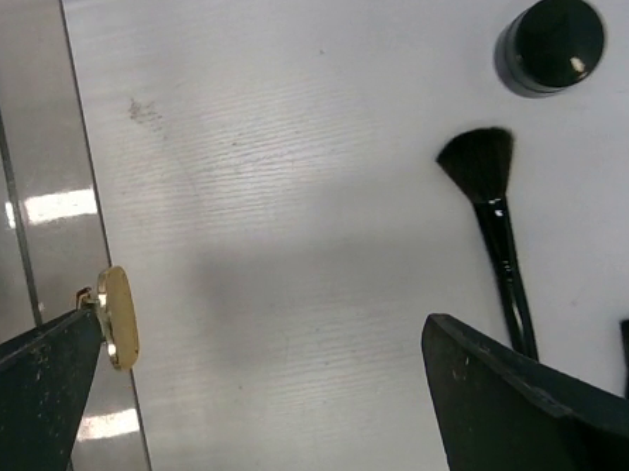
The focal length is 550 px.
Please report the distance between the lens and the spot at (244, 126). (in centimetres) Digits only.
31.3
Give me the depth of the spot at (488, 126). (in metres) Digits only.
0.314
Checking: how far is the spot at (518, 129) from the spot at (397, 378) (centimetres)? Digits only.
15.8
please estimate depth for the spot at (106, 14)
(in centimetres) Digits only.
30.7
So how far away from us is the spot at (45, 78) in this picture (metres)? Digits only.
0.310
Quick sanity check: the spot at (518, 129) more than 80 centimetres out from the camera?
no
